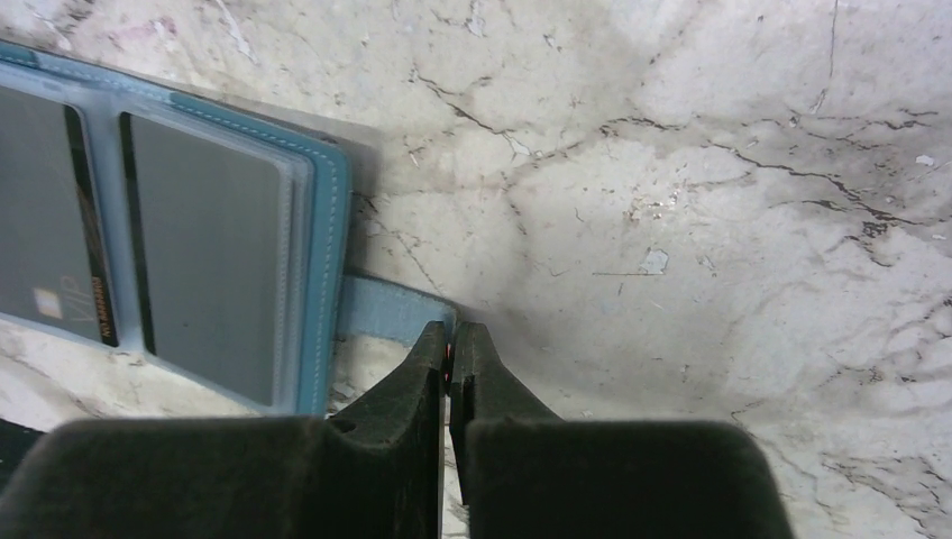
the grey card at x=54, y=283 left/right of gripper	left
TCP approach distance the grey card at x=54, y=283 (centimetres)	2
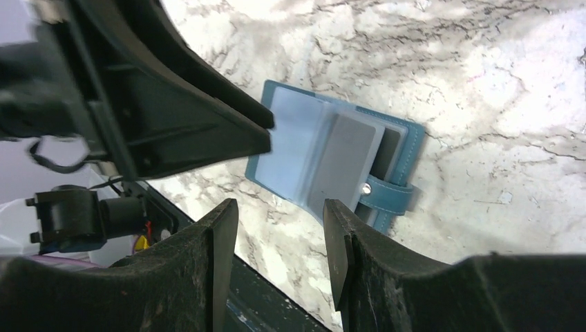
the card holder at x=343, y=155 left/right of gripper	right
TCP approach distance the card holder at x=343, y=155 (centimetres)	7
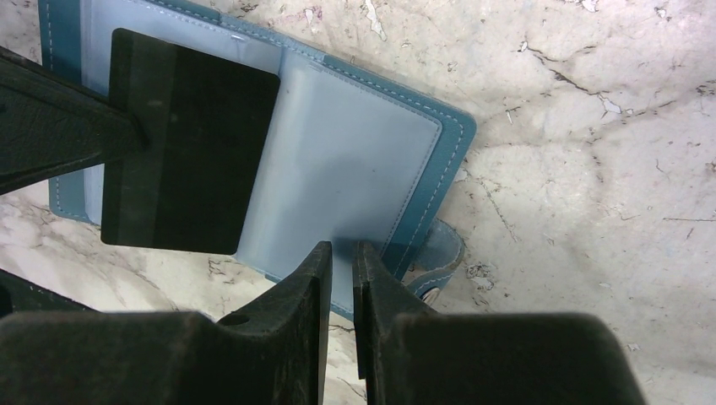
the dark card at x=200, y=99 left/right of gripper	left
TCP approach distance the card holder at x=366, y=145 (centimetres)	2
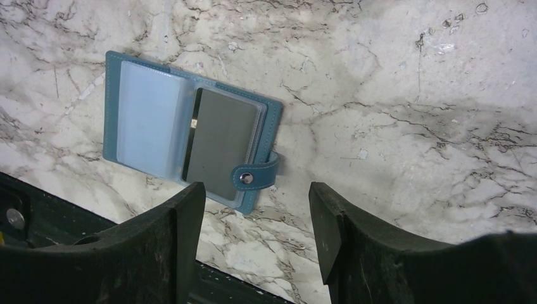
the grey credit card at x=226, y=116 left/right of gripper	left
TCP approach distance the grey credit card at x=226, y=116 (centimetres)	8
